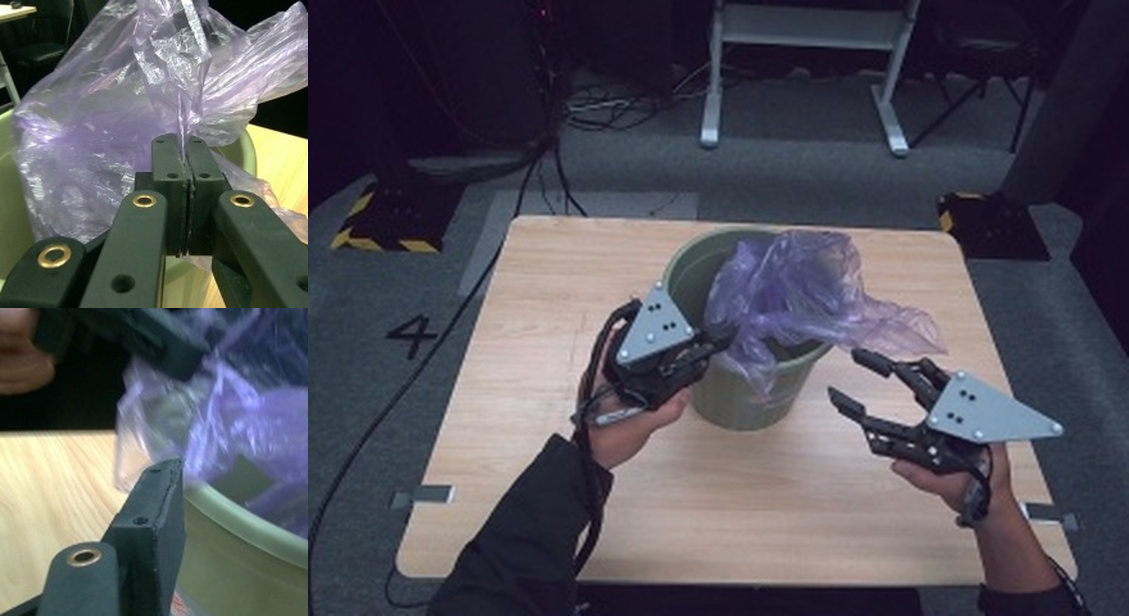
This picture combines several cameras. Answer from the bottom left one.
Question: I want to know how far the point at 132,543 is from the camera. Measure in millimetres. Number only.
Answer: 74

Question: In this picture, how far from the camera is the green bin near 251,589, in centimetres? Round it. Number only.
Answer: 18

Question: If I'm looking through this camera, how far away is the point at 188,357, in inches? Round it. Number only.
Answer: 7

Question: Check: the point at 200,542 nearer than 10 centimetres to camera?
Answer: No

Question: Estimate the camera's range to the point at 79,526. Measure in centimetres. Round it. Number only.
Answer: 43

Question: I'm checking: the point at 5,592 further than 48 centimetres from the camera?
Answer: No

